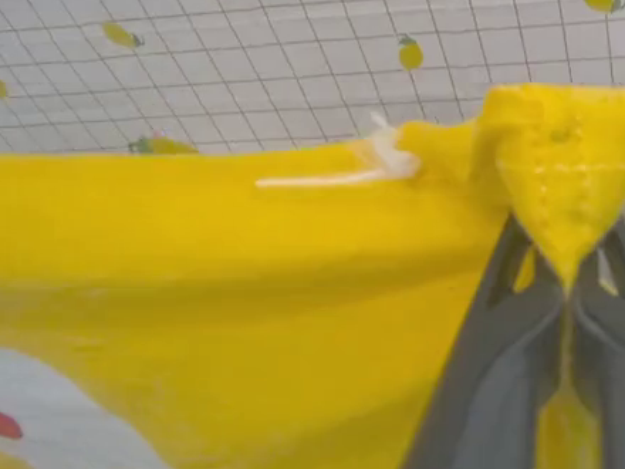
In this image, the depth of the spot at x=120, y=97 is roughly 105.2 centimeters.
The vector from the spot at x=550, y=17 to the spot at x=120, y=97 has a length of 60.2 centimeters.
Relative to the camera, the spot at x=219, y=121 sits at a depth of 103.0 centimeters.
